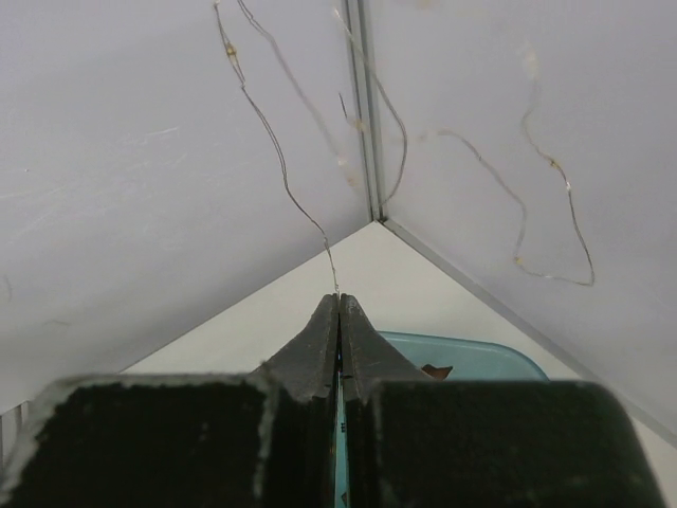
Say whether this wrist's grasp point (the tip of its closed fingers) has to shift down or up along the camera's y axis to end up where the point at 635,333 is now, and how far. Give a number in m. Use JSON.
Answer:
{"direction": "down", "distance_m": 0.078}

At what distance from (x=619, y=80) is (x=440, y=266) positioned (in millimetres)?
447

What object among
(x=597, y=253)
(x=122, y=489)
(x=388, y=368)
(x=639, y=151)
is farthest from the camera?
(x=597, y=253)

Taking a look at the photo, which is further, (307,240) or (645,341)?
(307,240)

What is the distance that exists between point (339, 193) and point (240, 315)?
0.30 m

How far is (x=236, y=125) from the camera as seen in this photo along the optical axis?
631 mm

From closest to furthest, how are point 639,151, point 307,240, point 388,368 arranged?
point 388,368 → point 639,151 → point 307,240

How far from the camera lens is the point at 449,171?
646 millimetres

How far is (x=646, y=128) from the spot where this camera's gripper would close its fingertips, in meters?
0.38

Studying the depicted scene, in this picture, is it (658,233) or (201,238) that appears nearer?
(658,233)

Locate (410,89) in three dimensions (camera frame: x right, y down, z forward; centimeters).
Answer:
(10.3, -25.3, 62.4)

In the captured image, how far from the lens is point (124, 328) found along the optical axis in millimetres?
715

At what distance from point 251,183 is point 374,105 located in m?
0.25

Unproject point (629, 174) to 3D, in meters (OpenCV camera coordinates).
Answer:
(0.285, -0.082, 0.407)

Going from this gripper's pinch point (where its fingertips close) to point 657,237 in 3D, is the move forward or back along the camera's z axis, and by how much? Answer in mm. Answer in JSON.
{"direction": "forward", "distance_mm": 267}

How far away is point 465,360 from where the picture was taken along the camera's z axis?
0.57m

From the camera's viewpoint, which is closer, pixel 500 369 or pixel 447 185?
pixel 500 369

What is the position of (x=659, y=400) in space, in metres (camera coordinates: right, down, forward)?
(0.401, 0.183, 0.519)

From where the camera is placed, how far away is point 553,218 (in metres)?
0.52

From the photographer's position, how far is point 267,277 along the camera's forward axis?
0.84m

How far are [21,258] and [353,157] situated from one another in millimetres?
552

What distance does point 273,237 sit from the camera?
0.79 m

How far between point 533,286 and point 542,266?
0.160ft

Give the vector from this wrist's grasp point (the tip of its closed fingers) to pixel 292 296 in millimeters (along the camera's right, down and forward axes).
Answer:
(-92, 57, 616)

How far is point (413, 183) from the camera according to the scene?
75.1cm

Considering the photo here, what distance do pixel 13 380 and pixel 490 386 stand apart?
2.772 ft

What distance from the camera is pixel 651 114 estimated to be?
0.36 m
